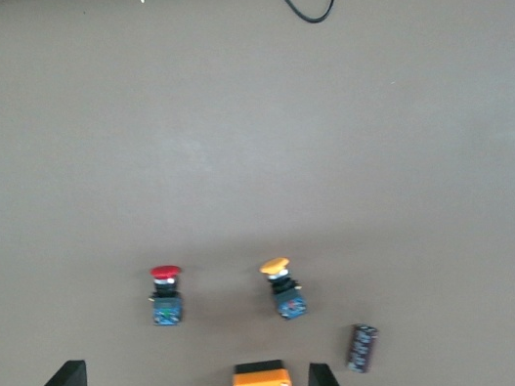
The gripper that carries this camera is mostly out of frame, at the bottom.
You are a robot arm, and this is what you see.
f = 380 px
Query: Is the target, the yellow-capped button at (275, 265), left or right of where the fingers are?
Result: Pretty sure it's right.
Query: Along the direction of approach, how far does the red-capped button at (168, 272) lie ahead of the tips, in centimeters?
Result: Roughly 35.1 cm ahead of the tips.
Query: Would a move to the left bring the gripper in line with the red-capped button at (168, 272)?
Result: Yep.
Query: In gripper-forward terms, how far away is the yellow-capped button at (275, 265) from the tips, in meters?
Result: 0.345 m more.
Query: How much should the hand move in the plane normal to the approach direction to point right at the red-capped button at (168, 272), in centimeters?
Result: Shift 6.4 cm to the left and 3.1 cm down.
